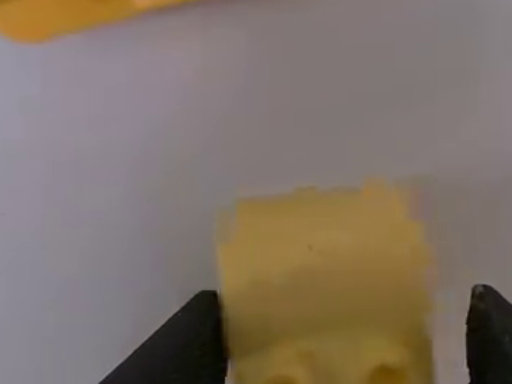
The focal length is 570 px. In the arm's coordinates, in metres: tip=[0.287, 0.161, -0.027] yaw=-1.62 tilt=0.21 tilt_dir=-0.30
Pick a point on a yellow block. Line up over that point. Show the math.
Yellow block: at (329, 280)
Spot straight below the gripper: (346, 319)
Error right in the image ≈ -0.004 m
Error up in the image ≈ 0.013 m
Image right, in the arm's axes = (cos(yaw), sin(yaw)) = (cos(-1.62), sin(-1.62)) = (-0.049, -0.999)
Image up, in the arm's axes = (-sin(yaw), cos(yaw)) = (0.999, -0.049)
Move = error right × image right + error up × image up = -0.004 × (-0.049, -0.999) + 0.013 × (0.999, -0.049) = (0.013, 0.003) m
Goal = tip + move = (0.287, 0.161) + (0.013, 0.003) = (0.300, 0.164) m
Length of the move = √(0.013² + 0.003²) = 0.013 m
Lined up to begin with (within 0.02 m)? 0.013 < 0.02, so yes
